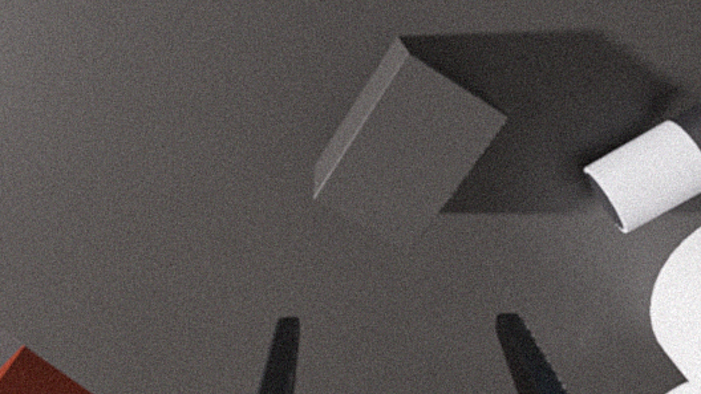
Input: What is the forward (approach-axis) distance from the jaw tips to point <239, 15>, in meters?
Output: 0.109
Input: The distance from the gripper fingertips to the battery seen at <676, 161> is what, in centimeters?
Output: 13.0
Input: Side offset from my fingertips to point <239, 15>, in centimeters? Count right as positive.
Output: -4.3
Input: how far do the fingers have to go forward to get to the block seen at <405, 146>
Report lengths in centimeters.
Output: 7.8
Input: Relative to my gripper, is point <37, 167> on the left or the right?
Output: left
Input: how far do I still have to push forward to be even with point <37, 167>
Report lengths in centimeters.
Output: 10.8
